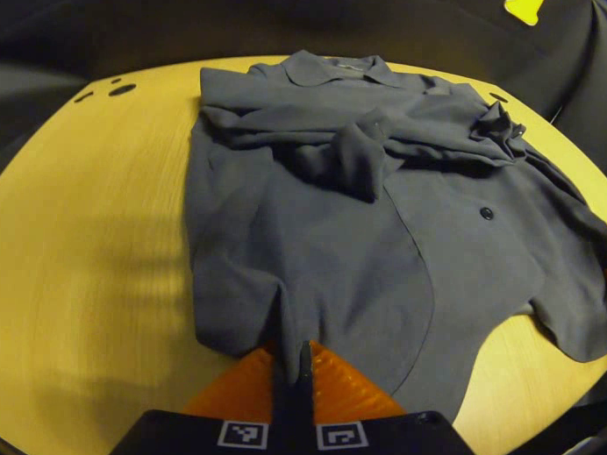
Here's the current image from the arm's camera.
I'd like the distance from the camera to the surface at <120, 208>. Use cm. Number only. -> 20
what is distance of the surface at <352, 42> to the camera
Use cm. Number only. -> 46
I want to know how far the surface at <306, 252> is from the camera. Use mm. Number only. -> 176
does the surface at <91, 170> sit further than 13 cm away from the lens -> yes
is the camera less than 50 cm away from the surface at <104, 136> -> yes
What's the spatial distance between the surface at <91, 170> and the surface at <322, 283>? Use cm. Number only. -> 27
